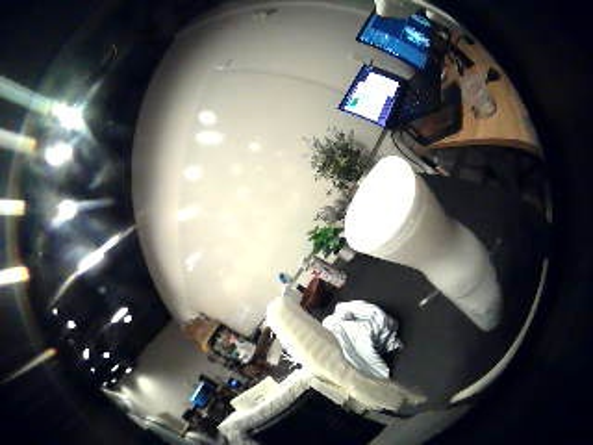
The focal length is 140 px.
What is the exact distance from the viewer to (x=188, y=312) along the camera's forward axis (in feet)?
8.20

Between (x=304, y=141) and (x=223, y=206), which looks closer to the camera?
(x=304, y=141)

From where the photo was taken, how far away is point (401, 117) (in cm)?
35.4

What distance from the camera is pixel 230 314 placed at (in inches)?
62.05

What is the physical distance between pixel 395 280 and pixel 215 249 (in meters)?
1.38

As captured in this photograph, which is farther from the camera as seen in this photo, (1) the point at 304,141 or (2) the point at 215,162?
(2) the point at 215,162

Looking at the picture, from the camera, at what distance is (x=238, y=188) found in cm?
93.3

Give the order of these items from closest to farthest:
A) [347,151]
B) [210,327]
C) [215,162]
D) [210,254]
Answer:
[347,151]
[215,162]
[210,254]
[210,327]

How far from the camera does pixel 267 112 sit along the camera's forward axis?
0.70m

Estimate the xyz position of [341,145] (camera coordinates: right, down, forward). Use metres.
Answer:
(0.206, -0.329, 0.558)

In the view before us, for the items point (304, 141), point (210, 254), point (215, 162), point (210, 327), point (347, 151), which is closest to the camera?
point (347, 151)

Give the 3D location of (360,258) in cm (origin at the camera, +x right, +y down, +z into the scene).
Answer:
(28.1, 16.6, 56.1)

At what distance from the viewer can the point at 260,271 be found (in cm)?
113.5

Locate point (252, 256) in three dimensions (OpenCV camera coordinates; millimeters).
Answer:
(-344, 299, 1100)

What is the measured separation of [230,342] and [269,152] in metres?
1.76

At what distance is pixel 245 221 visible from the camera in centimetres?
100.5

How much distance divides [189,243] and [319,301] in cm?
150.6

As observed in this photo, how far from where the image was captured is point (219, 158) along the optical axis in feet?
2.95

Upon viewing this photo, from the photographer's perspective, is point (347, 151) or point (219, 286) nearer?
point (347, 151)

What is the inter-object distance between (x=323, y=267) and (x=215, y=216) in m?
0.96

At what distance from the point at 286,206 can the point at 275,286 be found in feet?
2.37

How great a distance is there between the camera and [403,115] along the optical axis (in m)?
0.34

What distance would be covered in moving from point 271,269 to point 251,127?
3.426 ft
